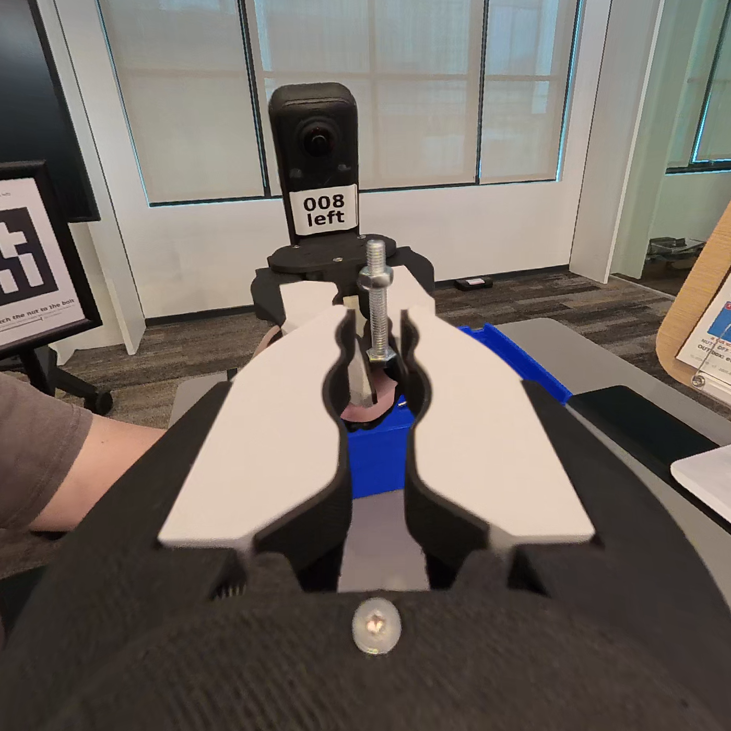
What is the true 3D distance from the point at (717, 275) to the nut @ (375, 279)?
Looks like 47.6 cm.
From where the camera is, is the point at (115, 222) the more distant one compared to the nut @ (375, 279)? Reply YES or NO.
YES.
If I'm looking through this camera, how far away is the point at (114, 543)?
Its depth is about 6.7 cm.
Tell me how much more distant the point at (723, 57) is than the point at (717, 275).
Looks like 265.3 cm.
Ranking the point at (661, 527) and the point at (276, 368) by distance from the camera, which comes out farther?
The point at (276, 368) is the more distant one.
